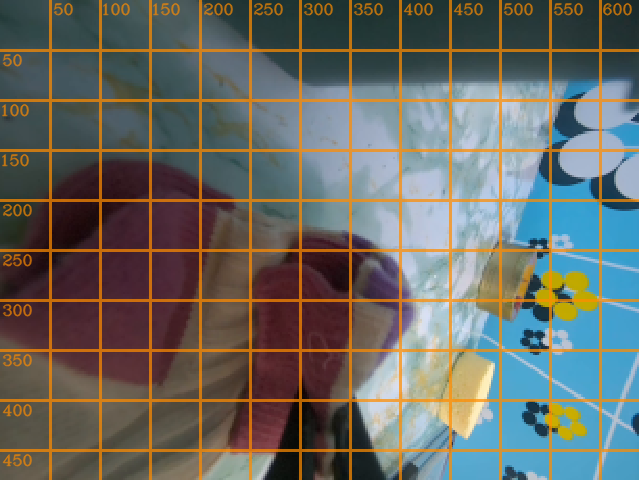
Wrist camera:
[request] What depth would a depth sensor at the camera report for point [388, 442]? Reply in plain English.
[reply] 25.6 centimetres, roughly.
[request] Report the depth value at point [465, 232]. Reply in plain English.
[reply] Roughly 25.7 centimetres from the viewpoint.
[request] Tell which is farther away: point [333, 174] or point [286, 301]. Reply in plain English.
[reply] Point [333, 174] is deeper.
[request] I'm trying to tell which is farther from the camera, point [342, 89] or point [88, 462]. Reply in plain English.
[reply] Looks like point [342, 89].
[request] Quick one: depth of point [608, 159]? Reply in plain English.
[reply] The camera is 42.4 centimetres from point [608, 159].
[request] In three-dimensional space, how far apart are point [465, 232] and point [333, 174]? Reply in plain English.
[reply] approx 19.5 centimetres
